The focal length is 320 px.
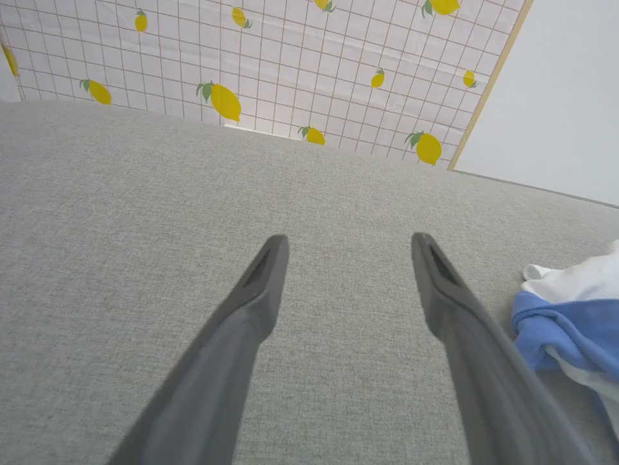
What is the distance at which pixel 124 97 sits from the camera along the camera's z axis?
874 millimetres

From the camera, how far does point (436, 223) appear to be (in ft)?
0.955

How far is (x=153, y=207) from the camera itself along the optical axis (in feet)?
0.822

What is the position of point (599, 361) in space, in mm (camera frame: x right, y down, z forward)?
(153, 69, 149)

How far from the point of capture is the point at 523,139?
1012 mm

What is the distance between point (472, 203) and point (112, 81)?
94.7 cm

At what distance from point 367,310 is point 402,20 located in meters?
0.763

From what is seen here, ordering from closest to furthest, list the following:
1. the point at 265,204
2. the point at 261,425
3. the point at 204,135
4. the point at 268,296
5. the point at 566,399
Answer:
the point at 268,296 < the point at 261,425 < the point at 566,399 < the point at 265,204 < the point at 204,135

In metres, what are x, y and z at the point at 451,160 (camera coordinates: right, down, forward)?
(0.429, -0.219, 0.906)

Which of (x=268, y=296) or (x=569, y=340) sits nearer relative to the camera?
(x=268, y=296)

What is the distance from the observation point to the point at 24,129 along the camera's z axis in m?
0.320

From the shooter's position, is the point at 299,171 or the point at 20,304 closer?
the point at 20,304

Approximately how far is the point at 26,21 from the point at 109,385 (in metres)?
1.042

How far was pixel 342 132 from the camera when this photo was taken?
88.8 cm

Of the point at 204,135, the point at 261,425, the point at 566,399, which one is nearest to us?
the point at 261,425

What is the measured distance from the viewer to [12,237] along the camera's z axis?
0.692 feet

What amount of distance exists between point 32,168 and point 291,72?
66.4 centimetres

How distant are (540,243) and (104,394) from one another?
14.52 inches

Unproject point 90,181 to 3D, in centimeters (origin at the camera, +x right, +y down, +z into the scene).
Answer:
(-17.5, -4.2, 26.5)

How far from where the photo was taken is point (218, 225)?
0.802 feet

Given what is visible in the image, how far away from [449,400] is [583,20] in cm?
116.5

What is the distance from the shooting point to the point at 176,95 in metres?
0.861
